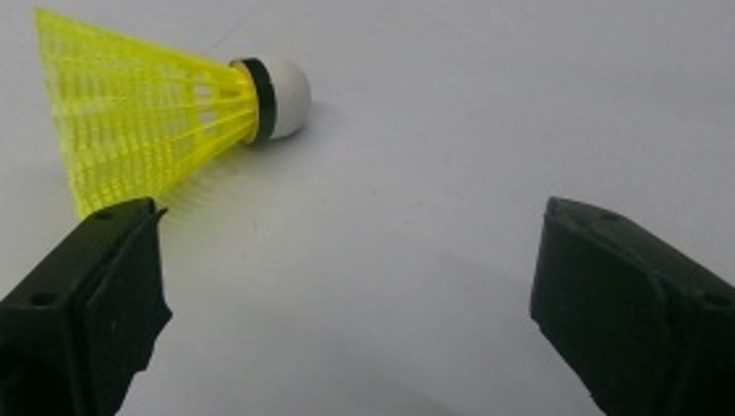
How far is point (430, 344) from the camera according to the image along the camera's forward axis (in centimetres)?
13.3

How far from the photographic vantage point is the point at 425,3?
24.3cm

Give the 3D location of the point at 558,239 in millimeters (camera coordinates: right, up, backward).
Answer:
(30, -5, -95)

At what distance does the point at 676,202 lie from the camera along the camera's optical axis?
6.23 inches

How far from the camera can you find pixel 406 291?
0.14 m

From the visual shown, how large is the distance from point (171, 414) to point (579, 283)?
9.0 centimetres

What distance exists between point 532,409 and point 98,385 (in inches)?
3.48

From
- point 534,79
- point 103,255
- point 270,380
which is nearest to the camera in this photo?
point 103,255

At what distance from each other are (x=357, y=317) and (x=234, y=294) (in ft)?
0.11

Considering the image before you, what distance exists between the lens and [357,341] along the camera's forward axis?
13.4cm

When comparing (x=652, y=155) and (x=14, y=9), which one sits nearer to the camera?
(x=652, y=155)

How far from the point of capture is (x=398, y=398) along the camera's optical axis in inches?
4.87

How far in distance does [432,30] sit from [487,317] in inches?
5.20

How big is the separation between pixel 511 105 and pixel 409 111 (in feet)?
0.11

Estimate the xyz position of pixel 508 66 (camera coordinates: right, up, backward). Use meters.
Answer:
(0.049, 0.049, -0.206)

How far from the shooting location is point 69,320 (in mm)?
62

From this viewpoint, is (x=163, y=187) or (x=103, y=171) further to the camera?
(x=163, y=187)

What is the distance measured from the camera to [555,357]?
5.08 inches

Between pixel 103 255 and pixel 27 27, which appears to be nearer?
pixel 103 255

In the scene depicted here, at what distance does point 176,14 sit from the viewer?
0.844 feet

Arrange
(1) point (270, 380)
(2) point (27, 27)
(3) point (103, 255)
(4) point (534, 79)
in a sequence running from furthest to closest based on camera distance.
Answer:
(2) point (27, 27) → (4) point (534, 79) → (1) point (270, 380) → (3) point (103, 255)

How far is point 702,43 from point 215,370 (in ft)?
0.63

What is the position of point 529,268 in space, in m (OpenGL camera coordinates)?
(0.040, -0.015, -0.146)
